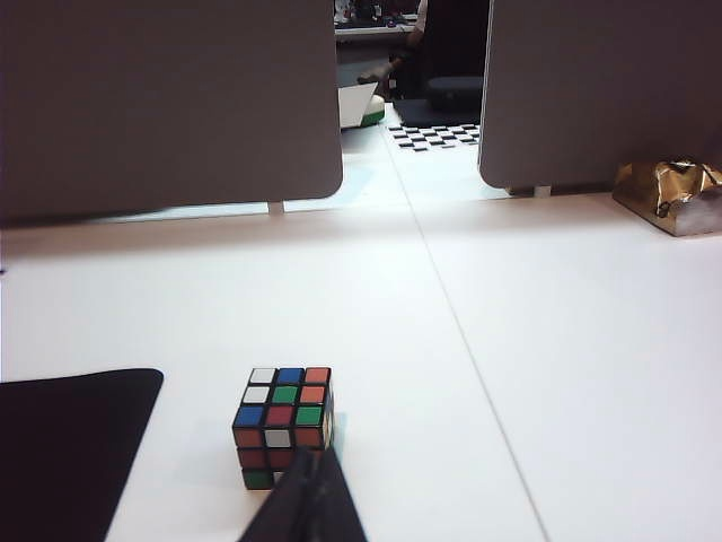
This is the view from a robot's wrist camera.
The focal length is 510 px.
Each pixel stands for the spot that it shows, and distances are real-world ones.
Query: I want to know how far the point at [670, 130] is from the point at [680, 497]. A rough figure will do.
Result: 577 mm
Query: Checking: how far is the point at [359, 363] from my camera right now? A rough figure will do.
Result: 460 mm
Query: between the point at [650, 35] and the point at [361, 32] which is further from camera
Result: The point at [361, 32]
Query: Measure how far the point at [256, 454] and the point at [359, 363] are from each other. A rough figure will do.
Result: 147 mm
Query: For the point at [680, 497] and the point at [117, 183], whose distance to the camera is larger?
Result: The point at [117, 183]
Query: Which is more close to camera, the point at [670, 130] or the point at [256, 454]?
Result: The point at [256, 454]
